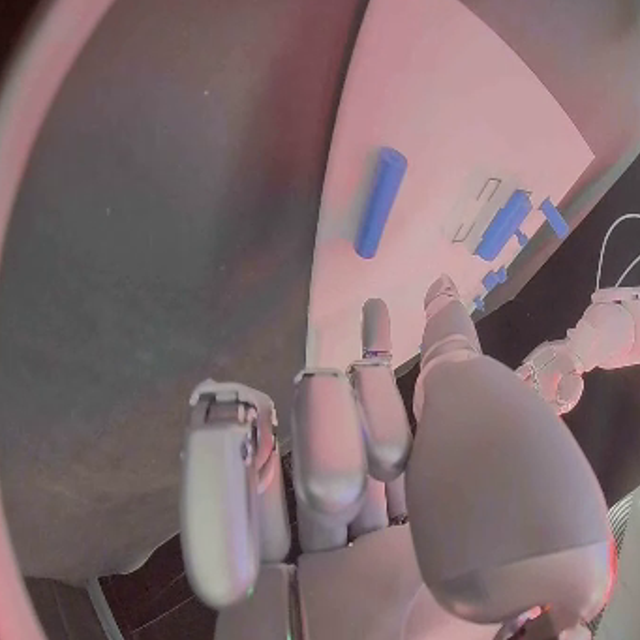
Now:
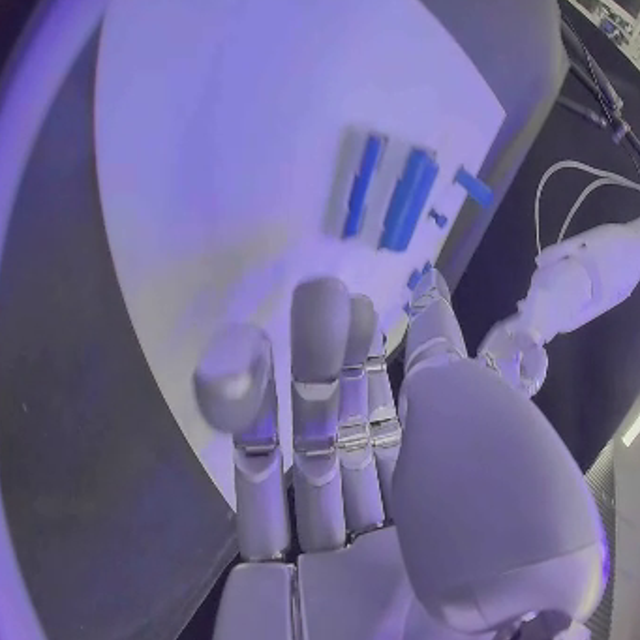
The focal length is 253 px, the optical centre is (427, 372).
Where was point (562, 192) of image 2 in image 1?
[628, 241]
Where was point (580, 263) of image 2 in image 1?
[630, 312]
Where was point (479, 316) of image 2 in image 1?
[533, 332]
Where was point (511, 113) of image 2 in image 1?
[598, 157]
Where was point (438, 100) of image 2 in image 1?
[539, 152]
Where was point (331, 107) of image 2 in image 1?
[471, 151]
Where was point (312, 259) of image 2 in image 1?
[427, 246]
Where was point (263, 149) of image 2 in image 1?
[427, 168]
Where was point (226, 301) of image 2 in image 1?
[370, 255]
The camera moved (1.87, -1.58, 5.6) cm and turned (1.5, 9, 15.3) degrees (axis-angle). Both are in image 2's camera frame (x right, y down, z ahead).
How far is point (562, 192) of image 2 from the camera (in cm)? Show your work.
In image 1: (628, 241)
Lens distortion: too large to triangulate
Depth by eye: about 58.4 cm
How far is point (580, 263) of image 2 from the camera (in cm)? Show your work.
In image 1: (630, 312)
Lens distortion: too large to triangulate
Depth by eye: about 33.2 cm
